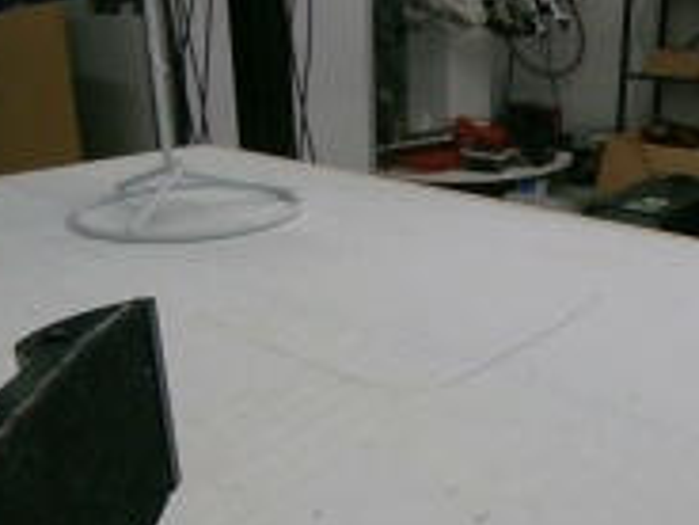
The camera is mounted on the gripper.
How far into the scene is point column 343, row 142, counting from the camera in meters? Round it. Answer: 2.7
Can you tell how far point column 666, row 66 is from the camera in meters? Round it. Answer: 3.1
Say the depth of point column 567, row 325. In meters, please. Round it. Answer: 0.3
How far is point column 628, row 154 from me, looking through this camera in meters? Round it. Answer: 2.7
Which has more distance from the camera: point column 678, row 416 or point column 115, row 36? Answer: point column 115, row 36
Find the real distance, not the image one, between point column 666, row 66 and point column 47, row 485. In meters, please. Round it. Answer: 3.4
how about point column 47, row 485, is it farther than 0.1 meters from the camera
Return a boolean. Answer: false
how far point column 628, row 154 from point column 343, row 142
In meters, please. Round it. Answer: 0.9
